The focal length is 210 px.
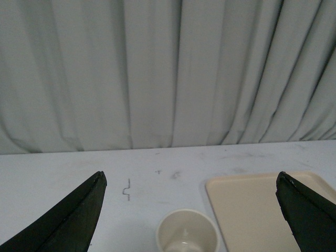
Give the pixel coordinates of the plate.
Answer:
(252,210)

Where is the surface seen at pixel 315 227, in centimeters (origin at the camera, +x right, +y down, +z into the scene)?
(5.4, 3.7, 7.7)

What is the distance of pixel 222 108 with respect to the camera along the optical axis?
586 millimetres

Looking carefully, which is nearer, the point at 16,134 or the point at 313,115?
the point at 16,134

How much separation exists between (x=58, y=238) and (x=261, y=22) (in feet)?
1.78

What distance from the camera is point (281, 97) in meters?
0.59

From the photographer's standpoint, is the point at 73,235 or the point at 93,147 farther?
the point at 93,147

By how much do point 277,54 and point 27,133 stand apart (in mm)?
673

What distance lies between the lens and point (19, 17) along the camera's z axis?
0.40m

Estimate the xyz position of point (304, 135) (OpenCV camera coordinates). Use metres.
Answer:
(0.454, 0.022, 0.689)

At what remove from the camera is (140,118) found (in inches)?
21.93

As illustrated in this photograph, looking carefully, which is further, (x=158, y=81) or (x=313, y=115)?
(x=313, y=115)

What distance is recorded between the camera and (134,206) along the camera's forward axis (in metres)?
0.45

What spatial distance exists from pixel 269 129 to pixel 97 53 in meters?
0.53

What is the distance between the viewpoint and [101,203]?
9.5cm

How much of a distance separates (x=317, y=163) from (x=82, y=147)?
67.9 centimetres

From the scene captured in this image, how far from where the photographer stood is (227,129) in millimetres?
634

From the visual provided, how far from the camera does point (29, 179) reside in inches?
20.25

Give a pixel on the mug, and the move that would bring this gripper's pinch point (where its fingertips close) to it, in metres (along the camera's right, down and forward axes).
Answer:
[187, 234], offset (0.027, 0.166, 0.269)
